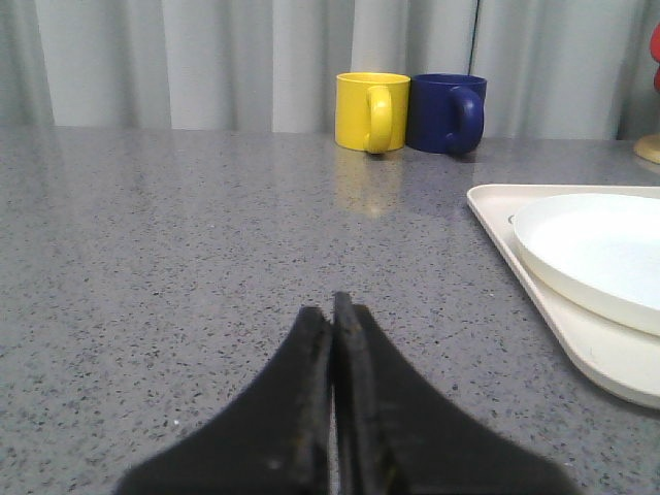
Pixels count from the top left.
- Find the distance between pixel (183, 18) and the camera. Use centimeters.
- 62.4 cm
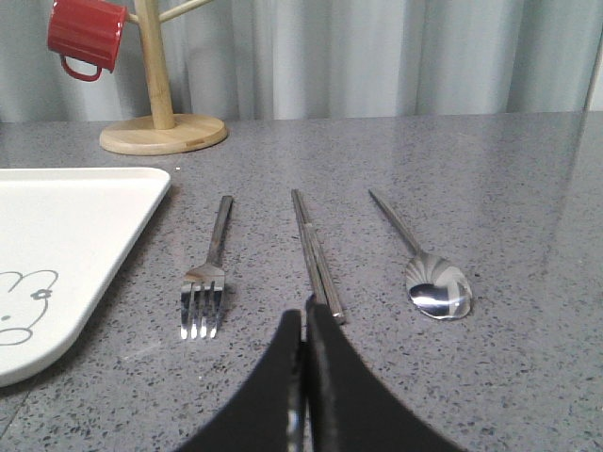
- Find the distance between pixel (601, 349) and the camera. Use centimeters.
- 23.2 cm
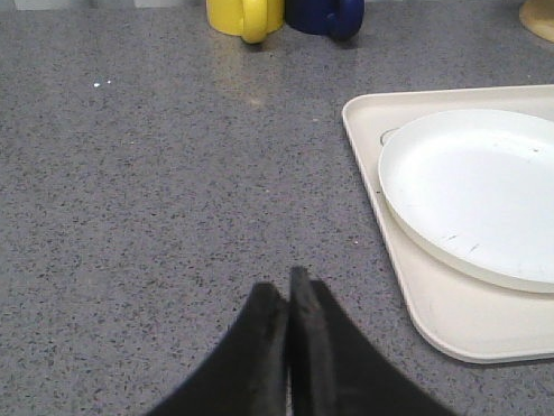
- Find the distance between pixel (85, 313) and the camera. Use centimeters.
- 32.0 cm
